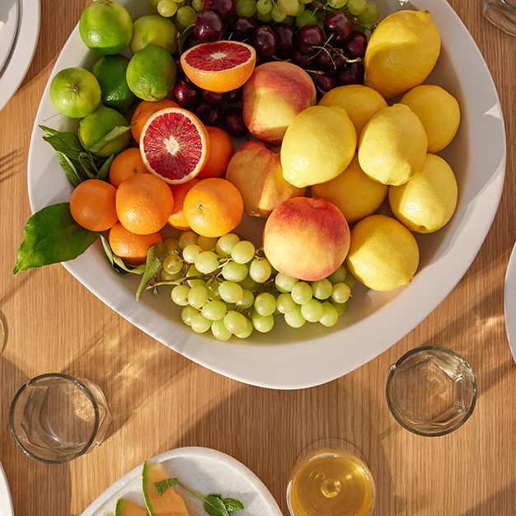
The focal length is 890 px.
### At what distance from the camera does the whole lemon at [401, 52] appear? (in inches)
Approximately 29.6 in.

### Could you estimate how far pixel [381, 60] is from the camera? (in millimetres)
It's 760 mm away.

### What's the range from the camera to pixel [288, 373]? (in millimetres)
Around 765 mm.

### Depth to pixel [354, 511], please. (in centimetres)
About 80.4 cm.

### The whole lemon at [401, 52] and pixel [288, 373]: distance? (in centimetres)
~28.7 cm

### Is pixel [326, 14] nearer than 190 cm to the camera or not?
Yes.

